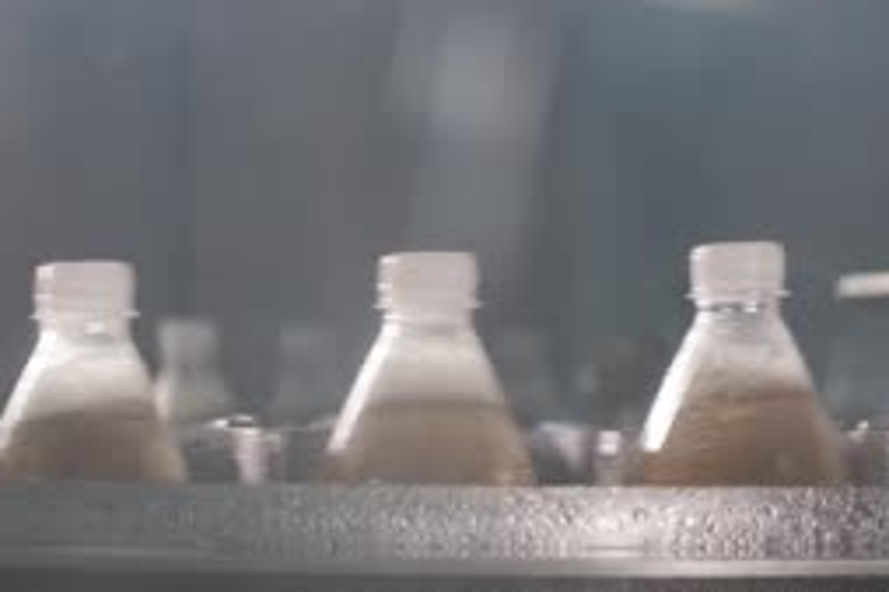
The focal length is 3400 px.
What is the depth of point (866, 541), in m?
0.962
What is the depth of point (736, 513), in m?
0.956
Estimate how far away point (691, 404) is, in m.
1.052
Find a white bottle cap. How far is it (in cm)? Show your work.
Position in the image: (85, 288)
Edges: (36, 288), (131, 285)
Size in the image = sqrt((131 - 36)**2 + (288 - 285)**2) = 95 px
Actual size ~ 3.0 cm
Distance from the camera = focal length * actual size / size in the image = 3400 * 3.0 / 95 = 107.4 cm
